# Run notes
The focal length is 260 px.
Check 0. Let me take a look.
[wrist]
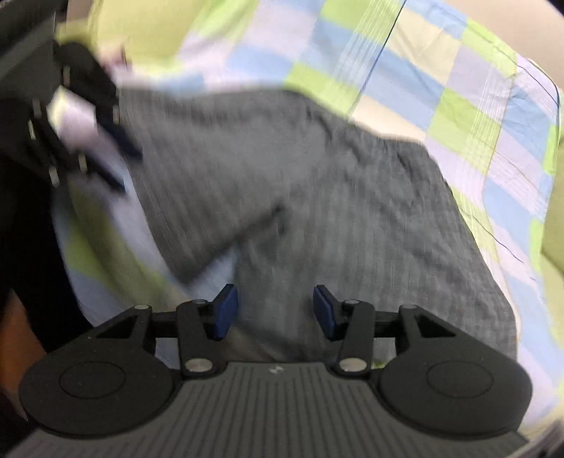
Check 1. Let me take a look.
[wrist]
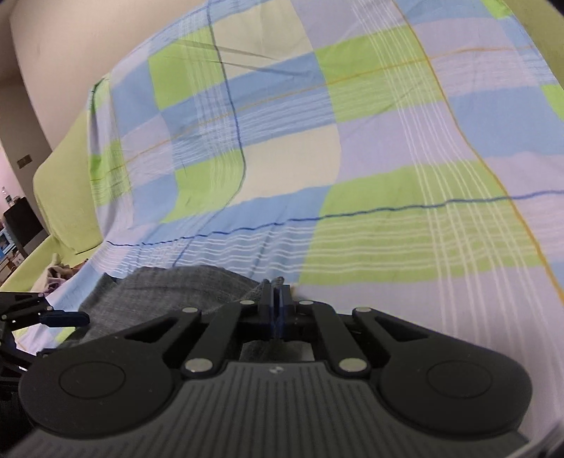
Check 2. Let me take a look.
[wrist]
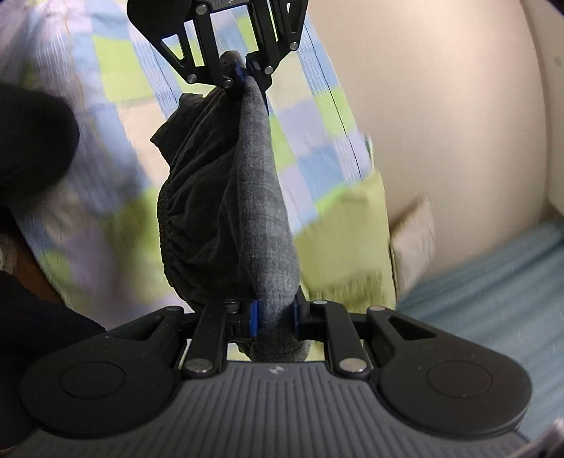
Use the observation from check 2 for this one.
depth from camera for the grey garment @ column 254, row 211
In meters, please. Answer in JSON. {"estimate_m": 0.121}
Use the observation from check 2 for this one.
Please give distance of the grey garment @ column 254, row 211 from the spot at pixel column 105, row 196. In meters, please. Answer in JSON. {"estimate_m": 0.335}
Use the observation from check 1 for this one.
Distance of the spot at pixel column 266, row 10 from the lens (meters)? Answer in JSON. {"estimate_m": 0.379}
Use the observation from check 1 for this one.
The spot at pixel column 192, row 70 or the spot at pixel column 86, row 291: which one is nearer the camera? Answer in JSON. {"estimate": "spot at pixel column 86, row 291"}
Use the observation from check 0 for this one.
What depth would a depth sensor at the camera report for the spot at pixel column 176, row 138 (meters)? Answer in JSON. {"estimate_m": 0.286}
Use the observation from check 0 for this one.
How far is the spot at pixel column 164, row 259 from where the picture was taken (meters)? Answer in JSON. {"estimate_m": 0.222}
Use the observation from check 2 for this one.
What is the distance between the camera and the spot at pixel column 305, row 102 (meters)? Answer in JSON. {"estimate_m": 0.811}
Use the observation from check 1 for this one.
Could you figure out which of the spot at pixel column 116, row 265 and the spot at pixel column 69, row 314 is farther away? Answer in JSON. {"estimate": "spot at pixel column 116, row 265"}
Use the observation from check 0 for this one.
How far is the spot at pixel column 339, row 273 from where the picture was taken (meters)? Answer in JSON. {"estimate_m": 0.208}
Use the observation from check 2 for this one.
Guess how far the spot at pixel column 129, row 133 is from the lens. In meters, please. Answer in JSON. {"estimate_m": 0.379}
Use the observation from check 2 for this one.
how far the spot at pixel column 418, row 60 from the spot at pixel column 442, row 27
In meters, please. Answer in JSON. {"estimate_m": 0.239}
